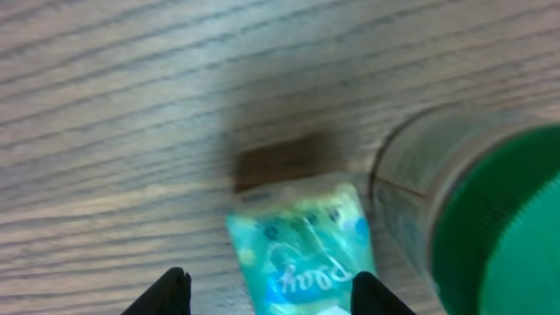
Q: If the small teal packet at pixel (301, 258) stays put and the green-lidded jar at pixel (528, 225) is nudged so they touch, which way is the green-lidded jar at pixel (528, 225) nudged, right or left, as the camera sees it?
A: left
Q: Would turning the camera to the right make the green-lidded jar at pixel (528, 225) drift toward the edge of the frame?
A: no
